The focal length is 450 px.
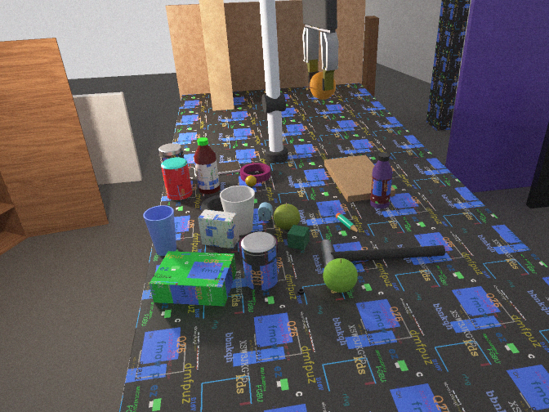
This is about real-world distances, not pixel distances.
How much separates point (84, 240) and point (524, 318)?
2.15 m

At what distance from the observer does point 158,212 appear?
1.11 metres

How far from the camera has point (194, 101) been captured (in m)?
2.16

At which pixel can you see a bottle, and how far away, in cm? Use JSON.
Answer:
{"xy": [381, 182], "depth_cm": 120.4}

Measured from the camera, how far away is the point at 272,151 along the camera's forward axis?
5.022ft

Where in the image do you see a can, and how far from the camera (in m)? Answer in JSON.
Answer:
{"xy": [176, 179], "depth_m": 1.302}

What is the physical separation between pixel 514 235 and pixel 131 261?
5.695ft

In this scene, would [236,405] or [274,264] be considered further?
[274,264]

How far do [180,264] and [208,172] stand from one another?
409 millimetres

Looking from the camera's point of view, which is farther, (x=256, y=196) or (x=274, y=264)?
(x=256, y=196)

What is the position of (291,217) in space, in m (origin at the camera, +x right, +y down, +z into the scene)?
(0.043, 0.030, 1.142)

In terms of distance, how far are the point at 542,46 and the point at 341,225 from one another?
1.81m

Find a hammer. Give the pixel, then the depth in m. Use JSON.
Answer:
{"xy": [379, 253], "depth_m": 1.035}

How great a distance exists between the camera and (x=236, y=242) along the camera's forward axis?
1.13m

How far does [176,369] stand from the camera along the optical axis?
0.82 m

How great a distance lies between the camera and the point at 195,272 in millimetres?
964

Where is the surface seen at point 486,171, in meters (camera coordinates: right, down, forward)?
(1.246, -0.205, 2.573)

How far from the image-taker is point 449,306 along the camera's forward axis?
90.5 cm

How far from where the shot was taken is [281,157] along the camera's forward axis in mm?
1523

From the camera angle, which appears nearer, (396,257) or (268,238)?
(268,238)
